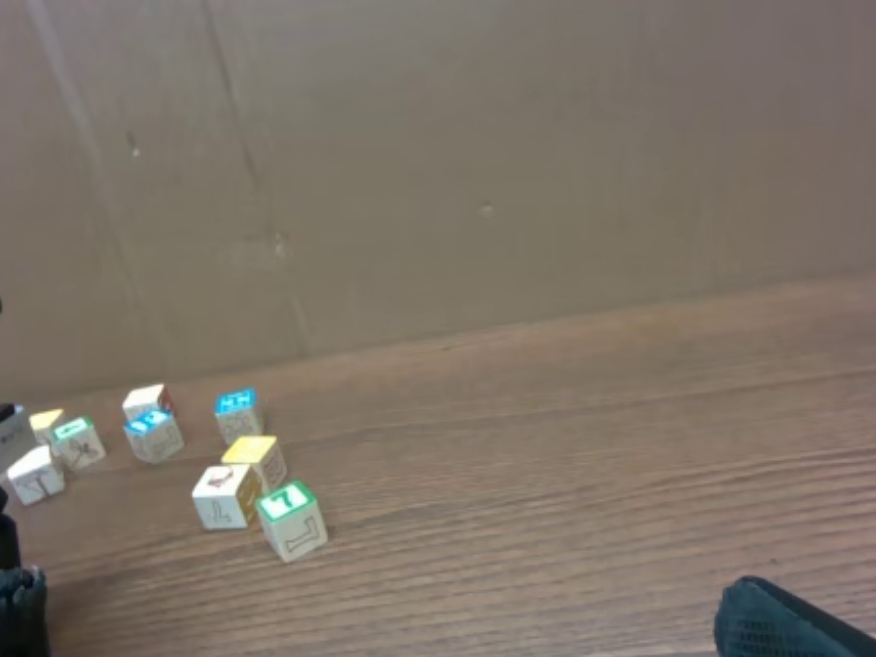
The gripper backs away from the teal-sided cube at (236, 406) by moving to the right.
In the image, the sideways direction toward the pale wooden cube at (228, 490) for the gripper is left.
